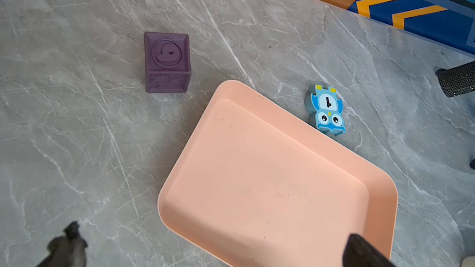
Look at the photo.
which object is closer to the fingertips, the small blue cartoon toy or the dark purple cube at [168, 59]? just the name please.

the dark purple cube

Left or right: which way does the pink tray at [268, 194] travel to reach the dark purple cube at [168, 59] in this shot?

left

In image coordinates, must the pink tray at [268, 194] move up or down to reach the small blue cartoon toy?

up

